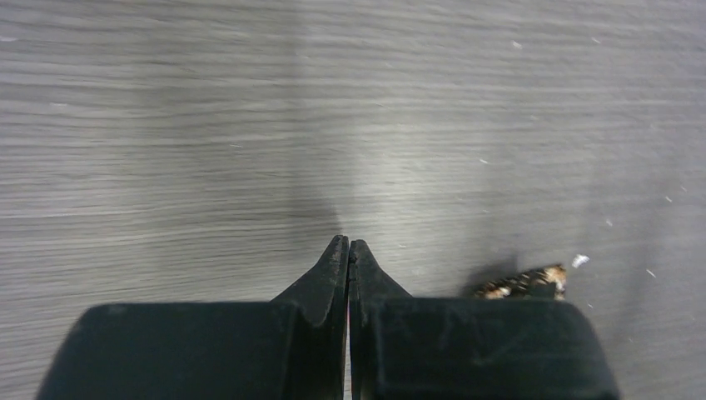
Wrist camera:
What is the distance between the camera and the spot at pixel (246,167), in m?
around 0.142 m

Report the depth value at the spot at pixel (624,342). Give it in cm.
around 24.6 cm

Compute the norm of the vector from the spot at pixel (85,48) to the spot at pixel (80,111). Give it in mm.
around 21 mm

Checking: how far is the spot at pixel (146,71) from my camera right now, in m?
around 0.123 m

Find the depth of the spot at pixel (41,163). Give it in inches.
around 4.8 in

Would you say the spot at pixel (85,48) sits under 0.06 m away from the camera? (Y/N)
N

